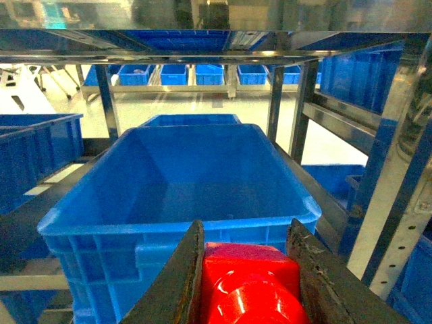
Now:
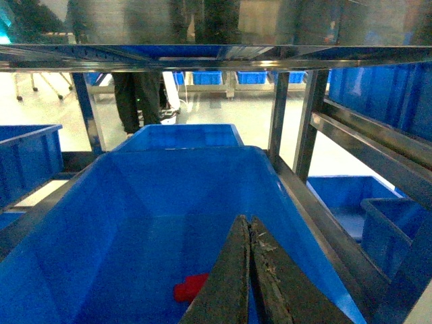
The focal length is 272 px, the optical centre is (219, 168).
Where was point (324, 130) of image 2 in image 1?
[315, 117]
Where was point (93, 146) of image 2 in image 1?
[110, 134]
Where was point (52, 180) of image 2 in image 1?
[73, 163]
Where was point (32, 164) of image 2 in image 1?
[59, 146]
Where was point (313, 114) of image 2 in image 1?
[305, 104]
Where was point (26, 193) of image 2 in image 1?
[53, 172]
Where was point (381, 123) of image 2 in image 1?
[359, 107]
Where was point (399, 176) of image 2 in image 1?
[368, 145]
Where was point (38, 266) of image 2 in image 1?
[96, 193]
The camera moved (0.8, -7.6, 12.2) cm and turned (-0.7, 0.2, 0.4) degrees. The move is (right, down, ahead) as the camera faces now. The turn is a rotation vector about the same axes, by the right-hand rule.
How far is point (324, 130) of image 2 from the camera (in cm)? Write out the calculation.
Match in image 1: (315, 117)
Lens distortion: small
With the camera's turn undone = (315, 117) rotated by (0.7, -0.2, -0.4) degrees = (314, 113)
Disparity in y = 113 − 130 = -17 px
Pixels from centre = 113 − 168 = -55 px
Depth = (focal length × move down − pixels from centre × move ahead) ÷ disparity = (272 × (-7.6) − (-55) × 12.2) ÷ (-17) = (-2067.2 − (-671)) ÷ (-17) = -1396.2 ÷ (-17) = 82.1 cm
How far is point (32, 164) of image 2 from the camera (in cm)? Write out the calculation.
Match in image 1: (59, 146)
Lens distortion: small
With the camera's turn undone = (59, 146) rotated by (0.7, -0.2, -0.4) degrees = (57, 144)
Disparity in x = 57 − 32 = 25 px
Pixels from centre = 57 − 219 = -162 px
Depth = (focal length × move right − pixels from centre × move ahead) ÷ disparity = (272 × 0.8 − (-162) × 12.2) ÷ 25 = (217.6 − (-1976.4)) ÷ 25 = 2194 ÷ 25 = 87.8 cm
